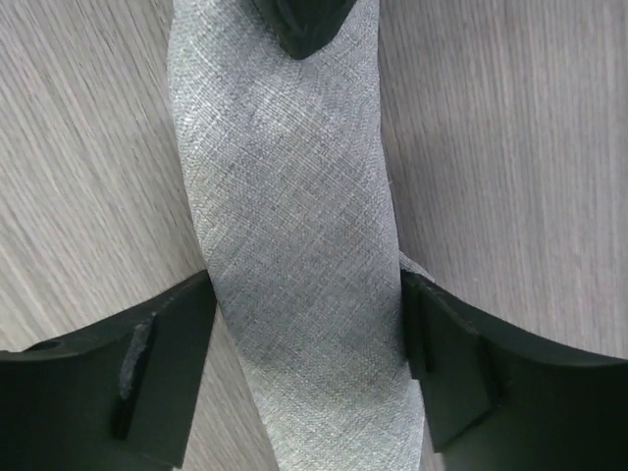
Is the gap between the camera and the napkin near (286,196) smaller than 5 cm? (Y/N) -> N
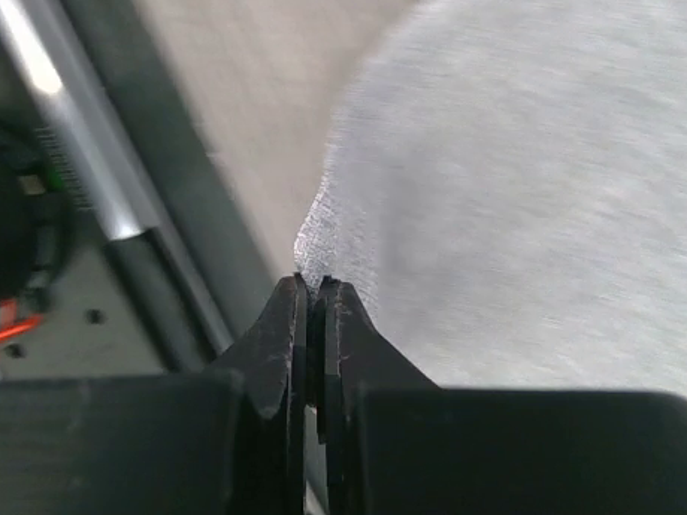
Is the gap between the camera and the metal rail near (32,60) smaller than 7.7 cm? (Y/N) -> N
